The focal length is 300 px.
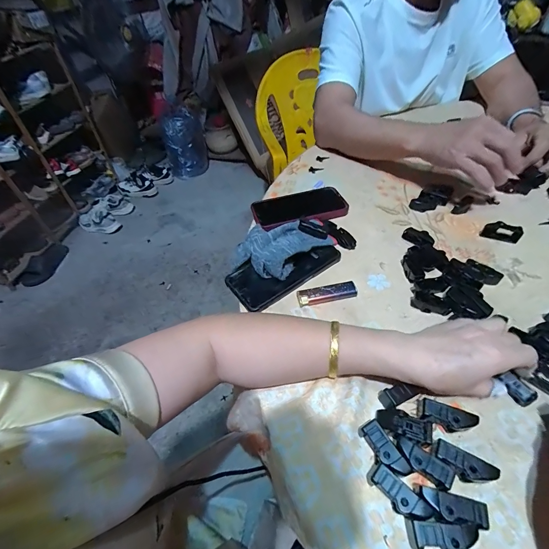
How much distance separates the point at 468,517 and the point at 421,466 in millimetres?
42

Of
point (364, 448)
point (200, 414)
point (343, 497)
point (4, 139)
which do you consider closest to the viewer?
point (343, 497)

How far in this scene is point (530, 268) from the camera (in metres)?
0.416

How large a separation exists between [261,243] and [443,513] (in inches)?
13.12

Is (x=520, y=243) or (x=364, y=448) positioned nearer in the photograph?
(x=364, y=448)

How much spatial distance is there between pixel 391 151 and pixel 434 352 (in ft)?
1.293

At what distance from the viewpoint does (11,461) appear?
0.160 m

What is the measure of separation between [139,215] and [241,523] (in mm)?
1937

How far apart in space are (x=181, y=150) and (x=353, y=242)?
6.767 feet

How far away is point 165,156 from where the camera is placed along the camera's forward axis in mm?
2575

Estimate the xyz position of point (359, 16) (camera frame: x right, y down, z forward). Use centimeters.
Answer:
(18.6, -56.8, 65.1)

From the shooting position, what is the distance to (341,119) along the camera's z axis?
645 mm

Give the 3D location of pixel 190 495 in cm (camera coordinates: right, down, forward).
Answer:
(-12.6, 33.1, 44.5)

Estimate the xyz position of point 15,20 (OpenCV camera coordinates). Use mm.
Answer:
(-1444, -1414, 1651)

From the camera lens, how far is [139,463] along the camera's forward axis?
232 millimetres

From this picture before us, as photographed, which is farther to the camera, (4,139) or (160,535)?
(4,139)

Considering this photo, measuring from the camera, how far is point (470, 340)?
0.277 metres

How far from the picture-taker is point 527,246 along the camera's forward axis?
0.444 meters

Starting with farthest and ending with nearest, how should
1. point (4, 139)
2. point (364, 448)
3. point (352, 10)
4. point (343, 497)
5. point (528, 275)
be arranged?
point (4, 139) → point (352, 10) → point (528, 275) → point (364, 448) → point (343, 497)

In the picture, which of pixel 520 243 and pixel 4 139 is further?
pixel 4 139

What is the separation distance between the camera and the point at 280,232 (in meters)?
0.429

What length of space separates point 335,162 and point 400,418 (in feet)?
1.711

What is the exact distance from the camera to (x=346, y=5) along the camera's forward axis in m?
0.639
